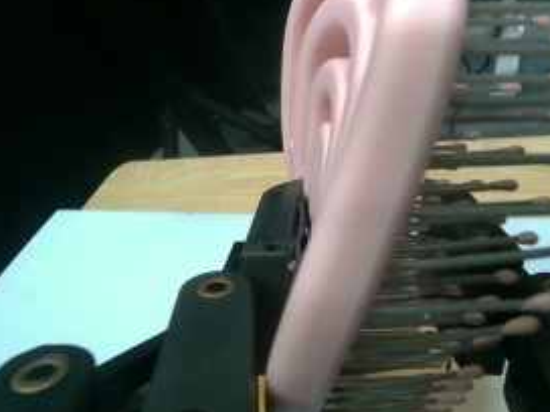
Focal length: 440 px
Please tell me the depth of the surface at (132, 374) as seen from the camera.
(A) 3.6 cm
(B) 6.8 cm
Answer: B
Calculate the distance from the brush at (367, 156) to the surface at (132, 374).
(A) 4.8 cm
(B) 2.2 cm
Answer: A
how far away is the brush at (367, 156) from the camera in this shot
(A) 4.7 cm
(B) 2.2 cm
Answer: A
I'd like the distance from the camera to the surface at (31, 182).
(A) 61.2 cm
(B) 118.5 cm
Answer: B
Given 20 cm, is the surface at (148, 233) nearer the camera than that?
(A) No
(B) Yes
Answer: A
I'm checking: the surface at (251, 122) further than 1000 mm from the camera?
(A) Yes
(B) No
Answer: A
